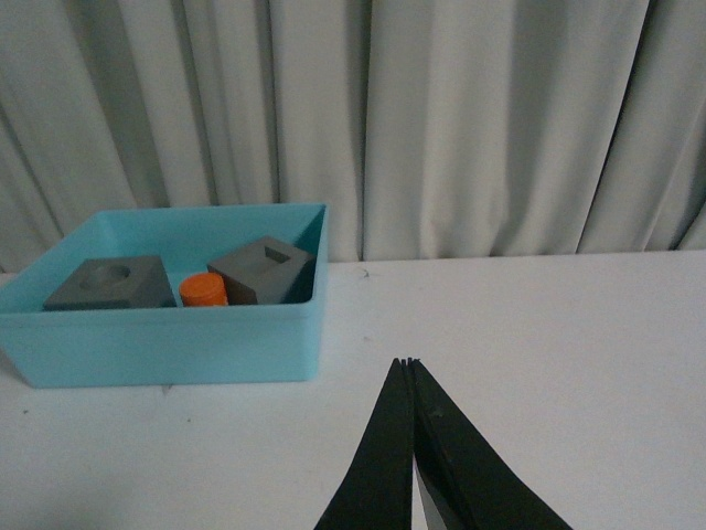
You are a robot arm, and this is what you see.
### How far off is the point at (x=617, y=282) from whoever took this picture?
59.0 centimetres.

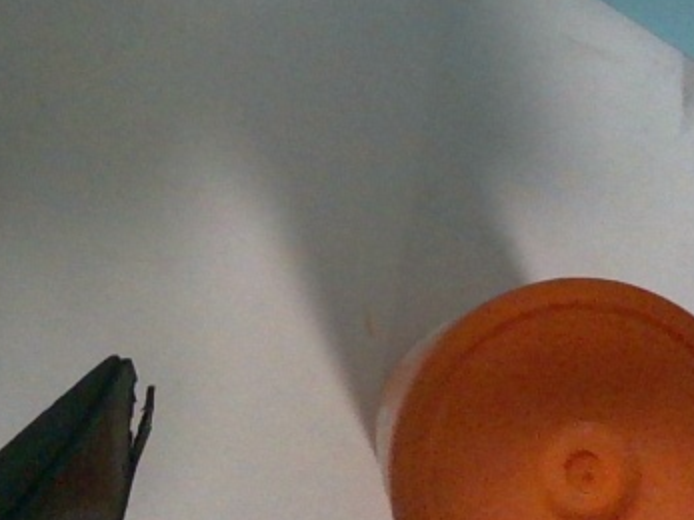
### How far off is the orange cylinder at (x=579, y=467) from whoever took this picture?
9.3 centimetres.

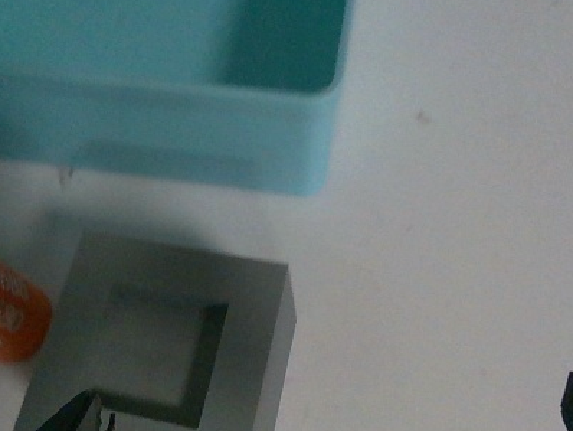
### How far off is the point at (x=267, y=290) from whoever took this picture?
22.4 centimetres.

